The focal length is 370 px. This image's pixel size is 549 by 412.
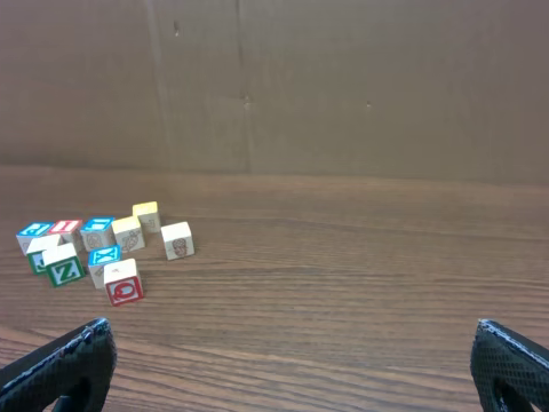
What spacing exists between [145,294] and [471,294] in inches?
12.80

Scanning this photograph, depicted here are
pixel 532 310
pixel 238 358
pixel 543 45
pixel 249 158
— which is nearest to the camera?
pixel 238 358

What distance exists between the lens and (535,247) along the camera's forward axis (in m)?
0.418

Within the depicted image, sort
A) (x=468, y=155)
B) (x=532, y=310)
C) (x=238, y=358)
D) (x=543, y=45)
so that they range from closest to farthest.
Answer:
(x=238, y=358)
(x=532, y=310)
(x=543, y=45)
(x=468, y=155)

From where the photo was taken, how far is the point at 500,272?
382 mm

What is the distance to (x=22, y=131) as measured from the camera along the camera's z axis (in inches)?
27.91

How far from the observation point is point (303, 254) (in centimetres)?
43.0

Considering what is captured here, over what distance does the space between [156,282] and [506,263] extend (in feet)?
1.249

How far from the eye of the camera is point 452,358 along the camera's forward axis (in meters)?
0.292

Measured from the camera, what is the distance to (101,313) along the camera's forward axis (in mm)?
361

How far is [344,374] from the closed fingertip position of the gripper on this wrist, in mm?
220

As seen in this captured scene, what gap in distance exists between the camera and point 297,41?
0.540 meters

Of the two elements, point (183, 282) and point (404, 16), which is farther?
point (404, 16)

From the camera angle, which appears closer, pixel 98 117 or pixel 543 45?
pixel 543 45

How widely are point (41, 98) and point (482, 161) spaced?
0.753m

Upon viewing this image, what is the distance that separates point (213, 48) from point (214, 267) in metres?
0.345

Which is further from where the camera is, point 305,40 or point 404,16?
point 305,40

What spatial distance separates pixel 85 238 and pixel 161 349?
0.197 metres

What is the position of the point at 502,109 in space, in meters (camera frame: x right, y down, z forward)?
(0.334, -0.141, 0.523)

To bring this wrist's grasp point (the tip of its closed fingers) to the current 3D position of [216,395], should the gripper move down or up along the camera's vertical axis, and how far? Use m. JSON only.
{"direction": "down", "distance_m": 0.106}

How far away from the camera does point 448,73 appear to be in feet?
1.696

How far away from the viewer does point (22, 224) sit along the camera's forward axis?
525 mm

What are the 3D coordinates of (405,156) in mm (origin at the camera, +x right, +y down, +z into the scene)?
(210, -80, 584)

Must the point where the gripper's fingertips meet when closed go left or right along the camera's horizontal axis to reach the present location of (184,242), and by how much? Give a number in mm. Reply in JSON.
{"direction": "left", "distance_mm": 105}

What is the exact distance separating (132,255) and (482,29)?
0.539 m

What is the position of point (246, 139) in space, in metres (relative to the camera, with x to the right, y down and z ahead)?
(-0.046, -0.112, 0.624)

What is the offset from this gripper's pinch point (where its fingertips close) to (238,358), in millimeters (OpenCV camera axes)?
(-33, 91, 211)
